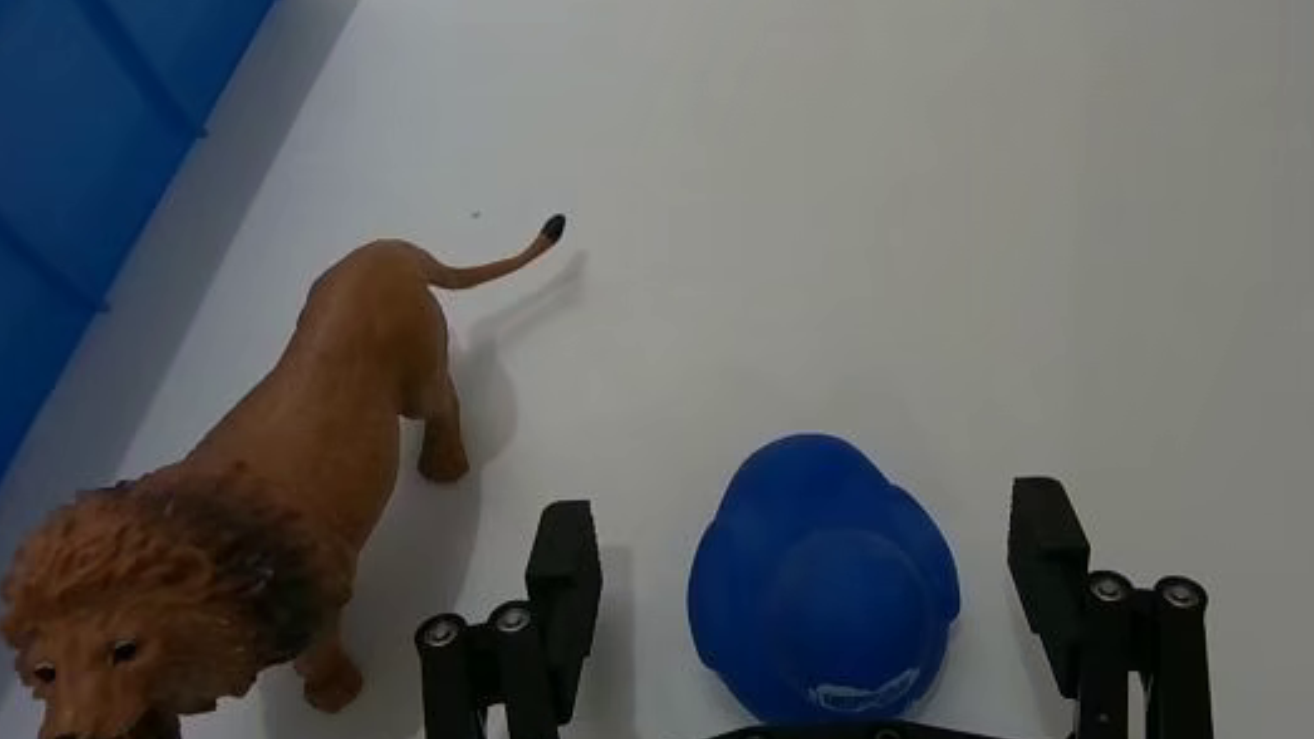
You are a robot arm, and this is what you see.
Not the pixel distance, the real one: how far is the blue toy at pixel (825,602) from the lion at pixel (302,471)?
(A) 123 millimetres (B) 79 millimetres
Answer: (B)
Along the viewing direction, how far away is the lion at pixel (302,471)?
(A) 218 millimetres (B) 143 millimetres (C) 508 millimetres (D) 333 millimetres
Answer: (B)
Quick one: depth of the blue toy at pixel (825,602)?
(A) 150 millimetres (B) 274 millimetres (C) 82 millimetres (D) 499 millimetres
Answer: (A)
Would the blue toy at pixel (825,602) make it through a 80 millimetres-wide passage?
(A) No (B) Yes
Answer: (B)
